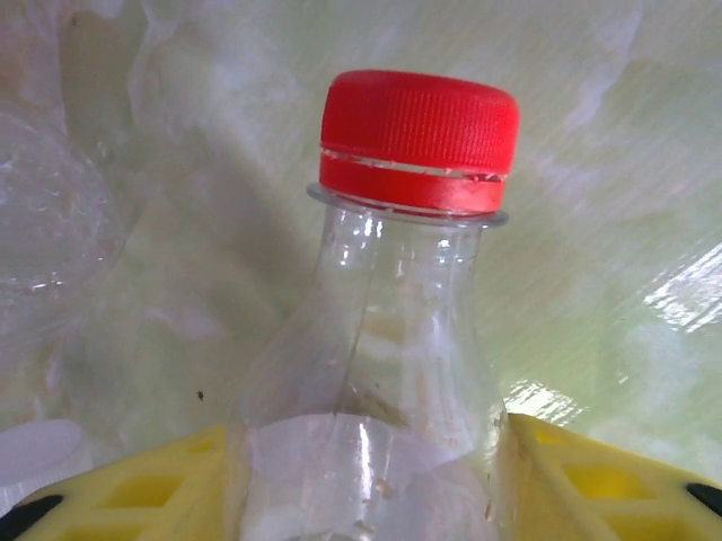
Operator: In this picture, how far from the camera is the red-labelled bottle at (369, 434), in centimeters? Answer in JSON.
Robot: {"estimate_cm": 6.5}
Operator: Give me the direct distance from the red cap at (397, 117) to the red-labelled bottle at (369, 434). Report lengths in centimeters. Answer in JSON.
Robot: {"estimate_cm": 4.6}
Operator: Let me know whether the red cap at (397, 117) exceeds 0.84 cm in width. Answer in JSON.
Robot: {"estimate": true}
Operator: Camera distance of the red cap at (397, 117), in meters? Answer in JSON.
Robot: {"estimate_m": 0.063}
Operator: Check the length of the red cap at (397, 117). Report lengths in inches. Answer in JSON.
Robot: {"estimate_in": 1.2}
